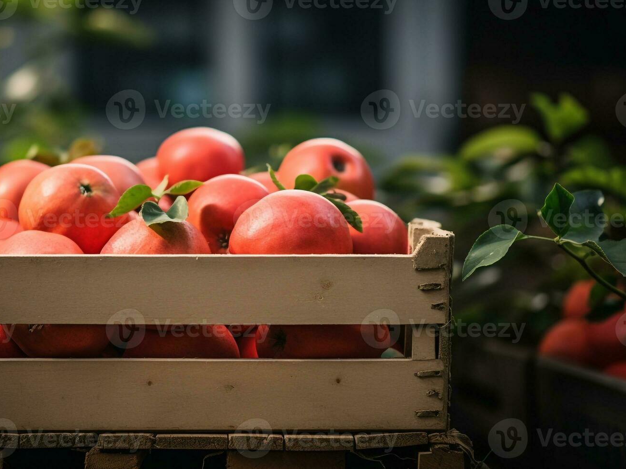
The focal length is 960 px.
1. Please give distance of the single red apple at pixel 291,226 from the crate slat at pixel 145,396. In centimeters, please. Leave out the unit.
16.0
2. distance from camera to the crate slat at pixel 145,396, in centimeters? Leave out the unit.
67.4
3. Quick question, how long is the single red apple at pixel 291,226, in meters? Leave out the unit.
0.083
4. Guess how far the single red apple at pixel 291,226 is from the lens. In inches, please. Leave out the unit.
27.5
